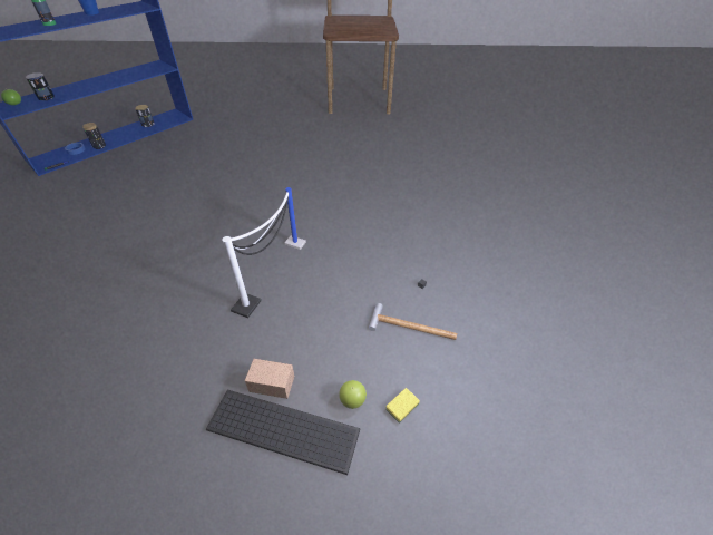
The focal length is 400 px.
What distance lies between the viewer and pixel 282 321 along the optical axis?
144.4 cm

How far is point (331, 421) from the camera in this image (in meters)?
1.18

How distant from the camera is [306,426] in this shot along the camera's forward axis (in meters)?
1.17

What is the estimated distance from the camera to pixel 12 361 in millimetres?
1315

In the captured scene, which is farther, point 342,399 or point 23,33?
point 23,33

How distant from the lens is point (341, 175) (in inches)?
82.60

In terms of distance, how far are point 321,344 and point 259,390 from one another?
0.848ft

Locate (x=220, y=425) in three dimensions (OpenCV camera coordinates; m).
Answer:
(-0.401, 0.463, 1.164)

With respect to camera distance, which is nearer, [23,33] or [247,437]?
[247,437]

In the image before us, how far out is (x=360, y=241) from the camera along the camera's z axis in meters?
1.75

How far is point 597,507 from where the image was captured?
1.05 m

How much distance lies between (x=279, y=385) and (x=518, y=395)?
2.474 feet

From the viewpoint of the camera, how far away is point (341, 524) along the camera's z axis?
3.322ft

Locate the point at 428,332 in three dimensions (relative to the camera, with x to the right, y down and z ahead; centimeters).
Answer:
(25.5, 23.1, 140.4)

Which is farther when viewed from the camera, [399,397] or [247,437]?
[399,397]

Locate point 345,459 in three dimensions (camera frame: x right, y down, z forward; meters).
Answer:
(-0.029, 0.535, 1.104)

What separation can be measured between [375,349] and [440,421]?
31.3 cm

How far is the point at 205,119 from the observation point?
2.50m

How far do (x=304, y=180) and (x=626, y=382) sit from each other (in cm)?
161.6

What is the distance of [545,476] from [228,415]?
0.92 m

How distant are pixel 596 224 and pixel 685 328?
58.8 centimetres
